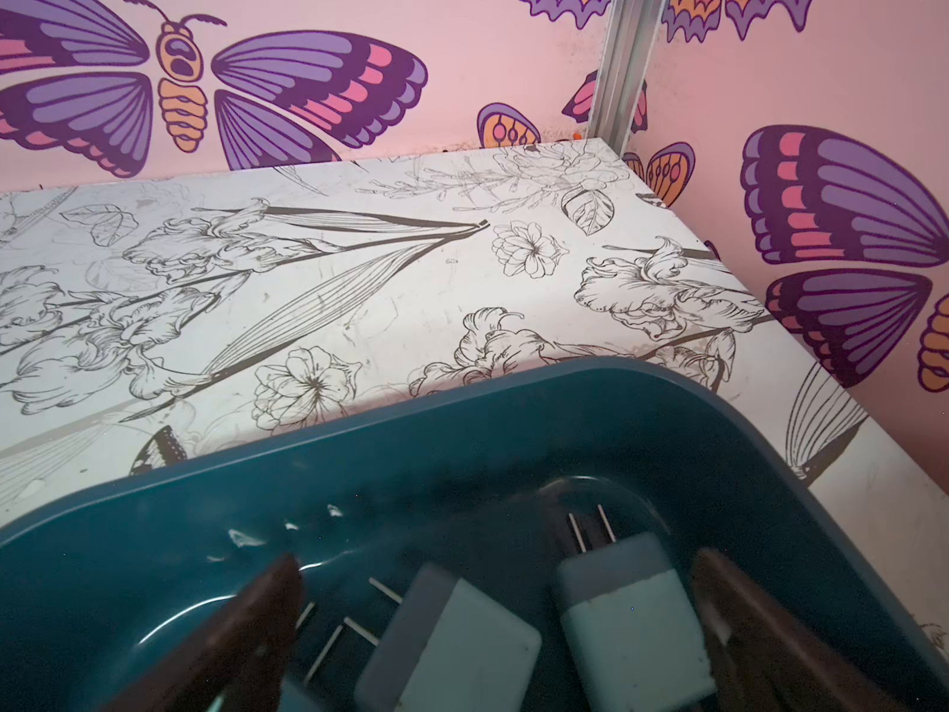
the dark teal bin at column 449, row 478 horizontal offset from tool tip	left: 2.1 centimeters
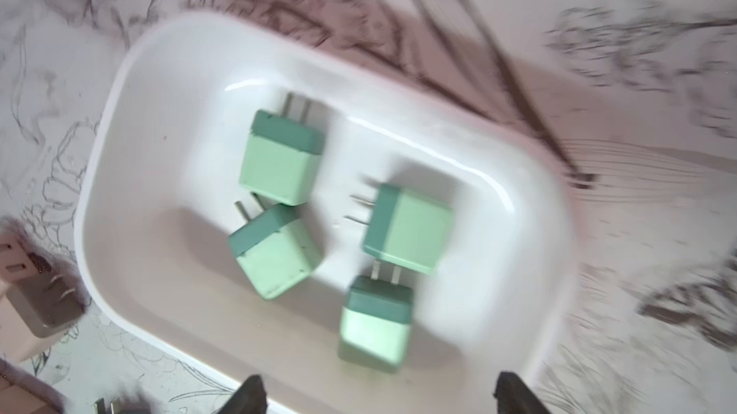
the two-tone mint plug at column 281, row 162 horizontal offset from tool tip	left: 6.3 centimeters
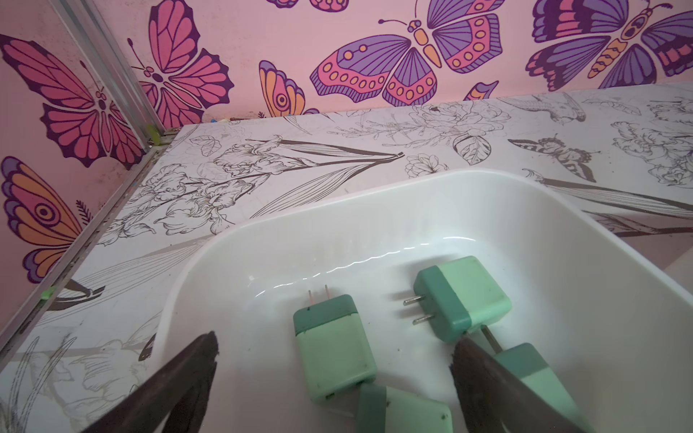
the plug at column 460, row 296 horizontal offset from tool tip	right: 8.1 centimeters
